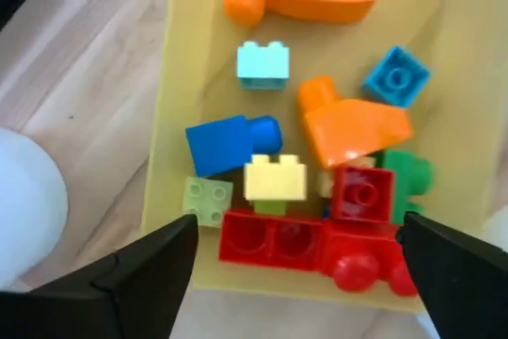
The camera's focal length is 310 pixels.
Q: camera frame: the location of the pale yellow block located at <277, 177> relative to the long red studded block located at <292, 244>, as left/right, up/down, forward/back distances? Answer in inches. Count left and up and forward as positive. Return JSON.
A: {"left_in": 0.4, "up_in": 1.7, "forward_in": -1.3}
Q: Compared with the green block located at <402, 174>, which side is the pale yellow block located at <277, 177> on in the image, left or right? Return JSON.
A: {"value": "left"}
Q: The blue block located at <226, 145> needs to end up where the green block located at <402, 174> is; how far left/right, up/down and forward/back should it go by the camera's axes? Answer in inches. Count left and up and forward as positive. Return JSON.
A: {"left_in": -4.5, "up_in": -0.7, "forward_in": 0.1}
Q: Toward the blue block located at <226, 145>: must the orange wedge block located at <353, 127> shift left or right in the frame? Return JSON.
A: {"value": "left"}
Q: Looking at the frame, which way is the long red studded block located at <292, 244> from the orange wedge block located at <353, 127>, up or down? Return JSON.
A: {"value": "down"}
